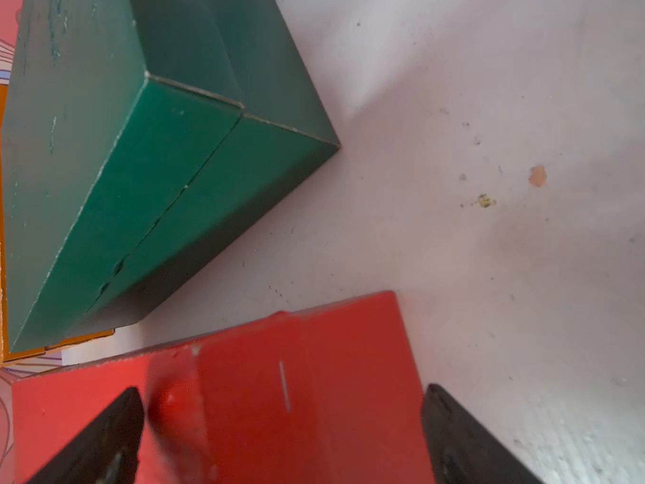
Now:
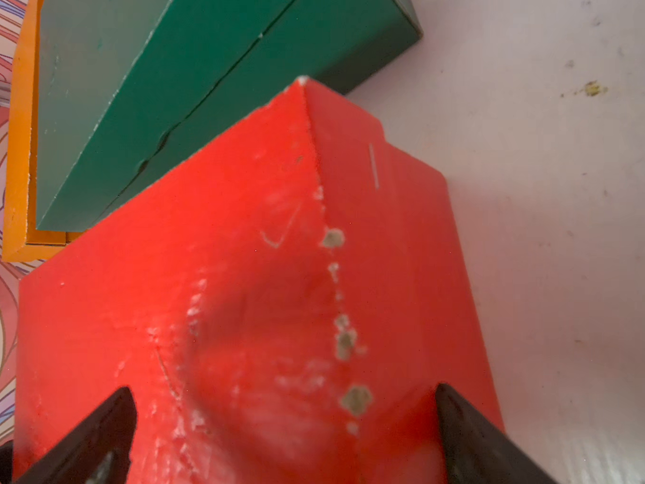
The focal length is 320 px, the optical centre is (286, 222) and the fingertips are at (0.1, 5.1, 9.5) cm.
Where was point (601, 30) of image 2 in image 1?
[481, 149]
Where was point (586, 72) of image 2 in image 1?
[477, 185]
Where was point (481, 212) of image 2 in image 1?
[414, 311]
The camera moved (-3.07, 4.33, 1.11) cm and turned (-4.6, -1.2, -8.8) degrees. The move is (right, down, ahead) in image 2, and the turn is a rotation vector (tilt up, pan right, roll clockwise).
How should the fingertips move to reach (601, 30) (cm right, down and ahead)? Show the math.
Match in image 1: (481, 149)
Lens distortion: small
Without the rotation = (481, 149) rotated by (4.6, 1.2, 8.8) degrees = (505, 153)
Parallax in y = 153 - 30 = 123 px
Pixels from centre = 153 - 222 = -69 px
Depth = (focal length · move down - pixels from centre · move ahead) / parallax = (320 · 4.33 - (-69) · 1.11) / 123 = (1385.6 - (-76.59)) / 123 = 1462.19 / 123 = 11.9 cm
Right of the camera ≈ 11.8 cm
Down from the camera ≈ -6.6 cm
From the fingertips = (right, down, depth) - fingertips = (11.8, -6.6, 11.9) - (0.1, 5.1, 9.5) = (11.7, -11.7, 2.4) cm
Between the fingers? no
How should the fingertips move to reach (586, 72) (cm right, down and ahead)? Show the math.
Match in image 1: (477, 185)
Lens distortion: small
Without the rotation = (477, 185) rotated by (4.6, 1.2, 8.8) degrees = (493, 189)
Parallax in y = 189 - 72 = 117 px
Pixels from centre = 189 - 222 = -33 px
Depth = (focal length · move down - pixels from centre · move ahead) / parallax = (320 · 4.33 - (-33) · 1.11) / 117 = (1385.6 - (-36.63)) / 117 = 1422.23 / 117 = 12.2 cm
Right of the camera ≈ 11.5 cm
Down from the camera ≈ -5.3 cm
From the fingertips = (right, down, depth) - fingertips = (11.5, -5.3, 12.2) - (0.1, 5.1, 9.5) = (11.4, -10.4, 2.7) cm
Between the fingers? no
